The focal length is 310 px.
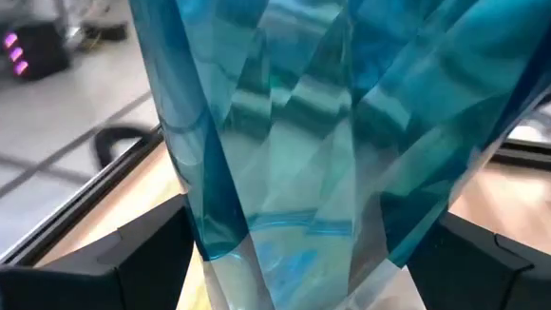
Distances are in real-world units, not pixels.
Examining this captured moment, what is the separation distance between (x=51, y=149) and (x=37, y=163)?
0.545ft

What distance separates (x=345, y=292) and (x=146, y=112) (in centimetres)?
294.1

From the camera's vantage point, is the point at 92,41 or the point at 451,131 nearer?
the point at 451,131

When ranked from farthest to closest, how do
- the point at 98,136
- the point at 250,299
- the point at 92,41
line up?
the point at 92,41, the point at 98,136, the point at 250,299

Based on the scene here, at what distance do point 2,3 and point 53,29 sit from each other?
2.236 feet

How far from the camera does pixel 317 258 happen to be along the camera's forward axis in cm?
7.6

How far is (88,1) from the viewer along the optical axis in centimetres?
430.4

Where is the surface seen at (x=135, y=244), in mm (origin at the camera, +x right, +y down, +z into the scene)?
(-31, 20, 67)

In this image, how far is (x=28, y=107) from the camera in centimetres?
266.2

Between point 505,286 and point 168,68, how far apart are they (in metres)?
0.079

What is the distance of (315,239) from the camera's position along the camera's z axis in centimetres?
7.3

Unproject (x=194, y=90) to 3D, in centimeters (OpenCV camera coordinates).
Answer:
(-1.6, -1.2, 5.9)

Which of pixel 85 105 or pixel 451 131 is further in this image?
pixel 85 105

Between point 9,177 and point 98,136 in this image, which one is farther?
point 9,177

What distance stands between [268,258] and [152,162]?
0.487 m

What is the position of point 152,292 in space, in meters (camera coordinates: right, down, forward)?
(-0.029, 0.033, 0.072)

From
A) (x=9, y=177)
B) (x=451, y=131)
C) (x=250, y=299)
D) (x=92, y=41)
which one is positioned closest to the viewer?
(x=451, y=131)

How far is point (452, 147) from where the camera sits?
0.064 m

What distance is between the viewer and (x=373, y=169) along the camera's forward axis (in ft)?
0.214

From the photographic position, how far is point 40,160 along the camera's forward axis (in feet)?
6.678

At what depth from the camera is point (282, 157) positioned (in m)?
0.064

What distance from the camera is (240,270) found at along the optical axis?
0.266 feet

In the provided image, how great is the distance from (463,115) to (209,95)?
0.164ft
